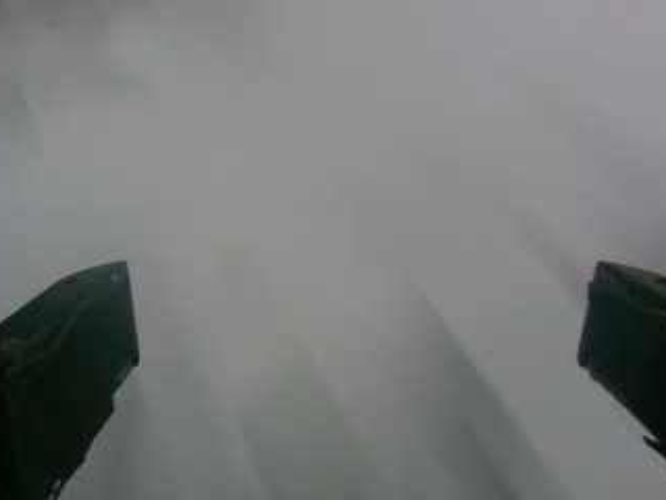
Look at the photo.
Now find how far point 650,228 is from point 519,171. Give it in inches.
Looks like 2 inches.

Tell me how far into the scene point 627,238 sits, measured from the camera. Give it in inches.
Estimated at 6 inches.

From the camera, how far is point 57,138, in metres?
Roughly 0.17 metres.

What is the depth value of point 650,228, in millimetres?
Its depth is about 161 millimetres.

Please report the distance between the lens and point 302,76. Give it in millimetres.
I'd estimate 194 millimetres.

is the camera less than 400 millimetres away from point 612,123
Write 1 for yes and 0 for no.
1

